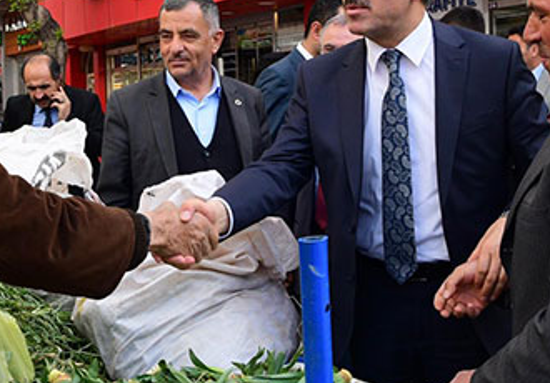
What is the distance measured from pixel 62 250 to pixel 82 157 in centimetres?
164

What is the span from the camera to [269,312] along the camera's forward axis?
8.25 ft

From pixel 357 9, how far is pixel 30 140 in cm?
161

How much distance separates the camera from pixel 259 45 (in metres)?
15.2

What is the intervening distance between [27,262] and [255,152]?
2.24 meters

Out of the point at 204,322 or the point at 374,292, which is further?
the point at 374,292

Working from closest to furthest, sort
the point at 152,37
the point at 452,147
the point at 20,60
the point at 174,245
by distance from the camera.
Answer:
1. the point at 174,245
2. the point at 452,147
3. the point at 152,37
4. the point at 20,60

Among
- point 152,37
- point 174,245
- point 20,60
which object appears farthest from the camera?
point 20,60

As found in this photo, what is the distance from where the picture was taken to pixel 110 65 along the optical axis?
2087cm

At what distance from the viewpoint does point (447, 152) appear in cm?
275

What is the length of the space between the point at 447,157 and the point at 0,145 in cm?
199

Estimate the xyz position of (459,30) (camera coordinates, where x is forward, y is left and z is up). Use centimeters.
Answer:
(295, -65, 57)

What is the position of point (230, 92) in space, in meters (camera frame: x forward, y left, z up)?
(4.04, 0.22, 0.49)

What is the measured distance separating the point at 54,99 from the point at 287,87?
3173 mm

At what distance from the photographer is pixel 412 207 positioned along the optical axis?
2758 mm

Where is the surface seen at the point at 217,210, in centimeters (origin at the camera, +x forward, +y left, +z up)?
(250, 17, -6)

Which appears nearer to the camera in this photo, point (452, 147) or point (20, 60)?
point (452, 147)

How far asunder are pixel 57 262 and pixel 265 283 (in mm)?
922

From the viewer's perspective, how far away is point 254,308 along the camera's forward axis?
248 cm

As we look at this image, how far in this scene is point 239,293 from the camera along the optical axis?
250 cm

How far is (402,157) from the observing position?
2.77 meters

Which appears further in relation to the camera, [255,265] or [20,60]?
[20,60]

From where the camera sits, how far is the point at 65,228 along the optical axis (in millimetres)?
1851
